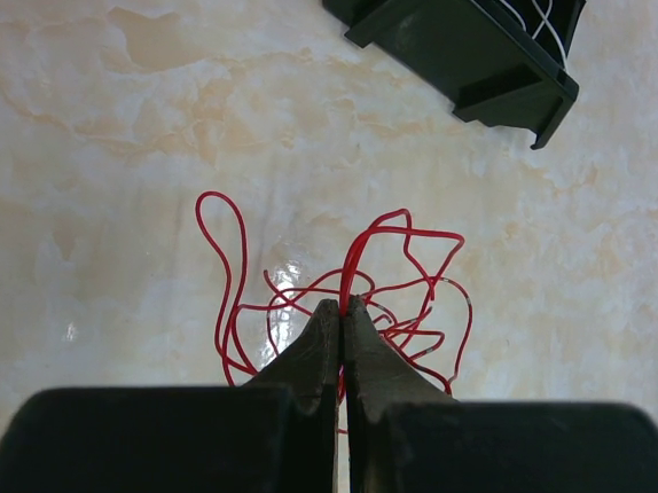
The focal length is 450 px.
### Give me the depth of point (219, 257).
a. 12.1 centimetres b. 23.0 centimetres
b. 23.0 centimetres

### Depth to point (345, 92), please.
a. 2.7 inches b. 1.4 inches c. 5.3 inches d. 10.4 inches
d. 10.4 inches

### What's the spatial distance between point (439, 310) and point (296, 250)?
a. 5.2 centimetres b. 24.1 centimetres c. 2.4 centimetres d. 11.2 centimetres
d. 11.2 centimetres

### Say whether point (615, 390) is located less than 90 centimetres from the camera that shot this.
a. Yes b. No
a. Yes

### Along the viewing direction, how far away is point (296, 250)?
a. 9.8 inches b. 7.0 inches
a. 9.8 inches

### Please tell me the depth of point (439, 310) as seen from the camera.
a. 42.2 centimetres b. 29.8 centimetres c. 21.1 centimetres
b. 29.8 centimetres

